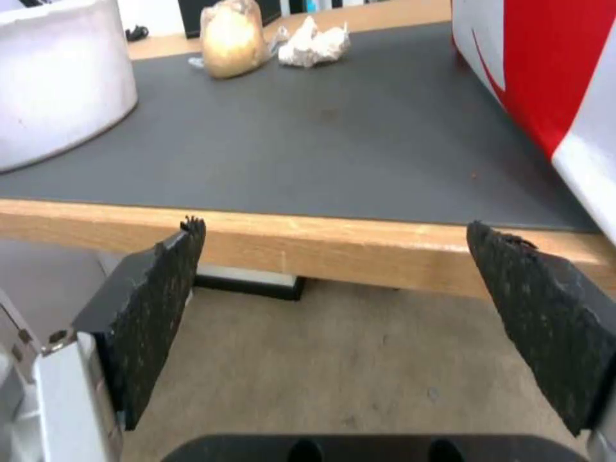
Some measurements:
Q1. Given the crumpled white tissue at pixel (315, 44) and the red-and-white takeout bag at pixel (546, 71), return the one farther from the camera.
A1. the crumpled white tissue

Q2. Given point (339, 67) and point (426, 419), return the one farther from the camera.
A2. point (426, 419)

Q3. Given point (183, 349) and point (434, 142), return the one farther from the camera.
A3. point (183, 349)

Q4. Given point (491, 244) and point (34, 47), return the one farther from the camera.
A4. point (34, 47)

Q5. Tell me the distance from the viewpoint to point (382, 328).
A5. approximately 1043 mm

